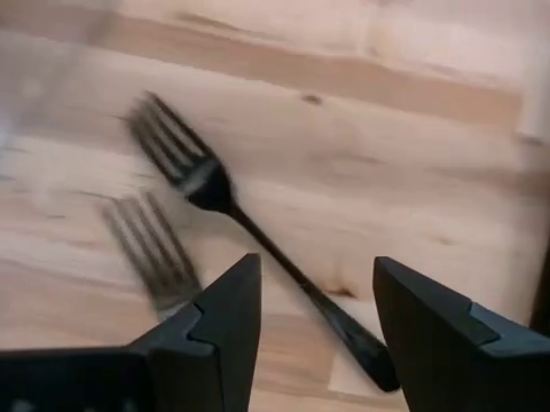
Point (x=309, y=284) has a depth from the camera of 170 millimetres.
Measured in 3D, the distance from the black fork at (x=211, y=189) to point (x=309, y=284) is 62 millimetres.
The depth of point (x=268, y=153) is 166 millimetres.
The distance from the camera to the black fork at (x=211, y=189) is 168 millimetres.
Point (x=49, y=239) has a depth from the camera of 172 millimetres.
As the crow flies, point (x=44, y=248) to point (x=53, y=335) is 41 millimetres.
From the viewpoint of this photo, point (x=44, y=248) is 172 millimetres away.
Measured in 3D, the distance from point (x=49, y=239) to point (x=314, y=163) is 125 millimetres.
